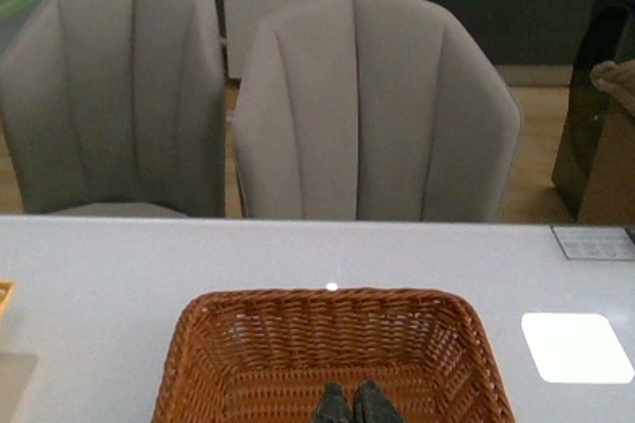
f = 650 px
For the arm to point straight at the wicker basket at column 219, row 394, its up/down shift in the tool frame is 29.6 cm down.
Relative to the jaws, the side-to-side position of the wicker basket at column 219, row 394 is 7.5 cm to the left.
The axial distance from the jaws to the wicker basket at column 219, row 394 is 32.6 cm.
